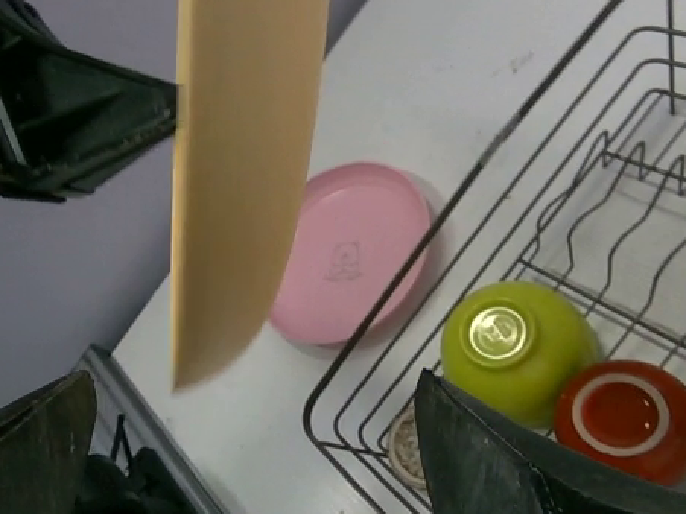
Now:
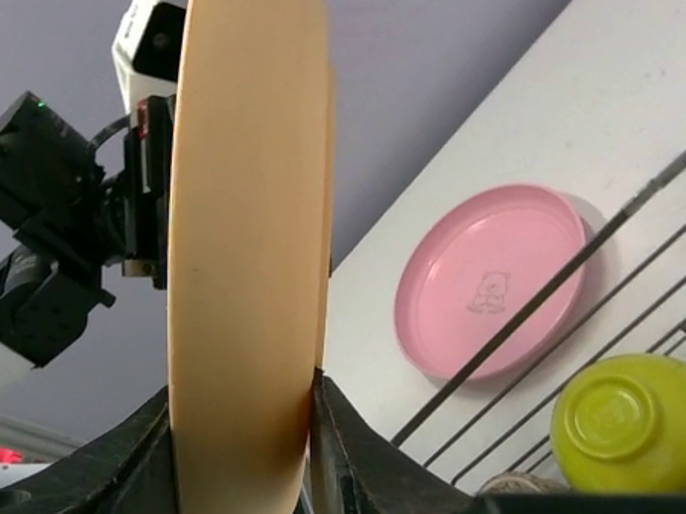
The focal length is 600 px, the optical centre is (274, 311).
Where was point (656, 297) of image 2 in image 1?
[489, 243]
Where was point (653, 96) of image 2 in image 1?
[451, 85]
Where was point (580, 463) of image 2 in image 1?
[477, 377]
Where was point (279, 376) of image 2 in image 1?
moved
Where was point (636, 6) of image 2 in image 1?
[421, 14]
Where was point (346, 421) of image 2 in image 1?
on the gripper
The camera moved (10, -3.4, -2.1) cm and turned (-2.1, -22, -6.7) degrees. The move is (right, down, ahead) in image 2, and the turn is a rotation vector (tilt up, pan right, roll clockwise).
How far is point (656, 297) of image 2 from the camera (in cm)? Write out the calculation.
Match in image 1: (489, 243)
Lens distortion: small
Corrected for the turn = (489, 243) rotated by (2.1, 22, 6.7) degrees = (821, 248)
Parallax in x = 821 - 656 = 165 px
Pixels from centre = 821 - 274 = 547 px
Depth = (focal length · move right - pixels from centre · move ahead) / parallax = (600 · 10 - 547 · (-2.1)) / 165 = (6000 - (-1148.7)) / 165 = 7148.7 / 165 = 43.3 cm
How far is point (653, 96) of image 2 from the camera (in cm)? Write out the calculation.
Match in image 1: (451, 85)
Lens distortion: small
Corrected for the turn = (451, 85) rotated by (2.1, 22, 6.7) degrees = (793, 46)
Parallax in x = 793 - 653 = 140 px
Pixels from centre = 793 - 274 = 519 px
Depth = (focal length · move right - pixels from centre · move ahead) / parallax = (600 · 10 - 519 · (-2.1)) / 140 = (6000 - (-1089.9)) / 140 = 7089.9 / 140 = 50.6 cm
